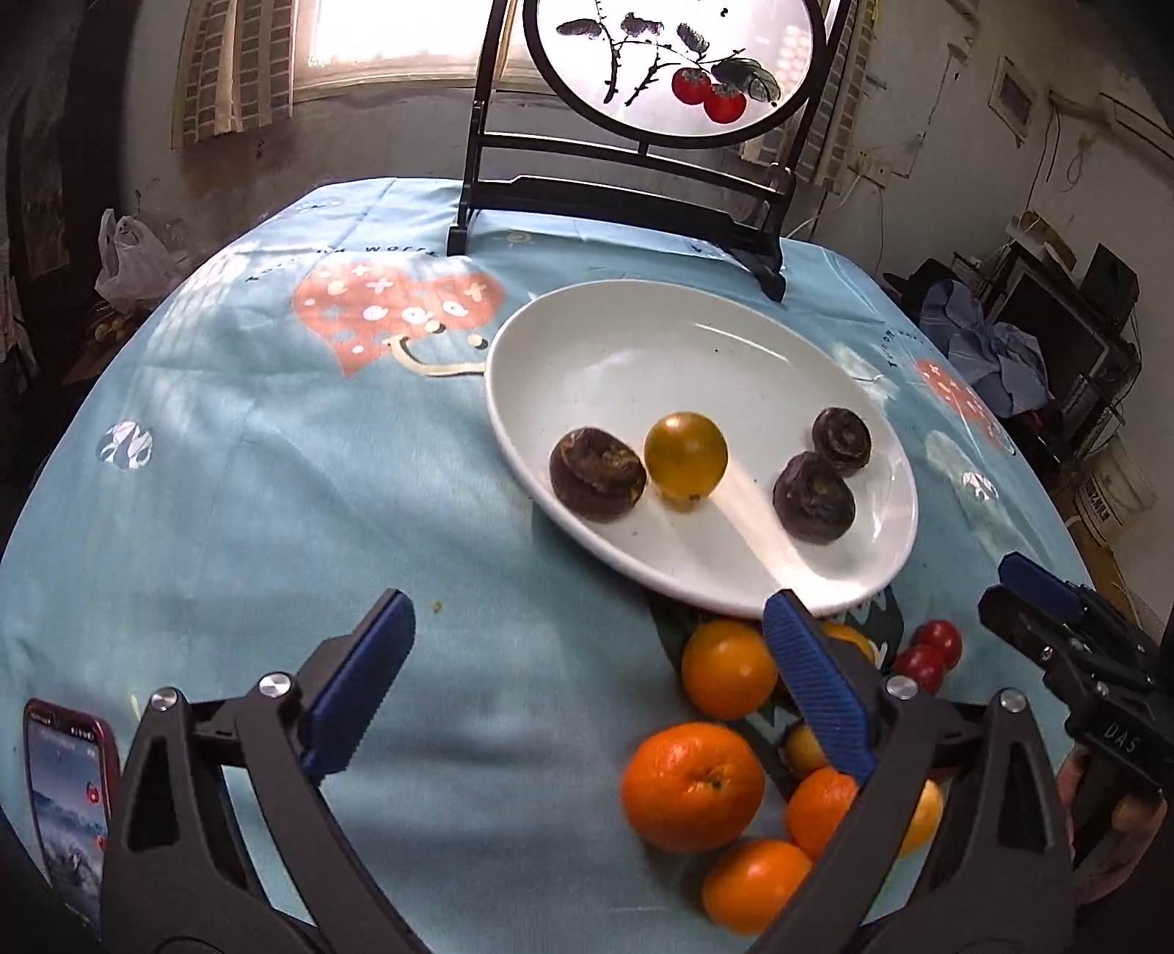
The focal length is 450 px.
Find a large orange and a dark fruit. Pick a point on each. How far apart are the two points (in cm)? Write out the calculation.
Large orange: at (727, 667), depth: about 13.8 cm
Dark fruit: at (596, 475), depth: about 18.5 cm
Offset in the image plane: about 7.9 cm
Depth offset = 18.5 - 13.8 = 4.7 cm
Straight-line distance = sqrt(offset in the image plane^2 + depth offset^2) = sqrt(7.9^2 + 4.7^2) = 9.2 cm
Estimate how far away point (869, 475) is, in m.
0.247
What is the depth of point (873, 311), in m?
0.483
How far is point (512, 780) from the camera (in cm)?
12.3
